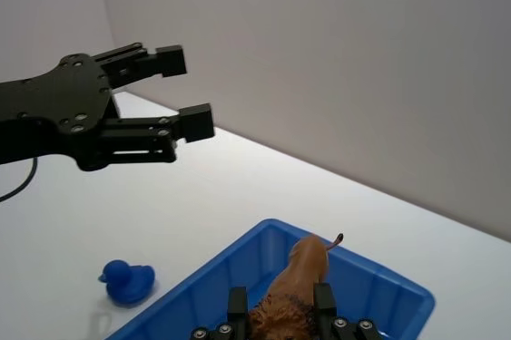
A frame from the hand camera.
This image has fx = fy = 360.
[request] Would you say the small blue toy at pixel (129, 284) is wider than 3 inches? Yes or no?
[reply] No.
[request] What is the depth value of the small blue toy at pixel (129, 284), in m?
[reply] Somewhere near 0.369 metres.
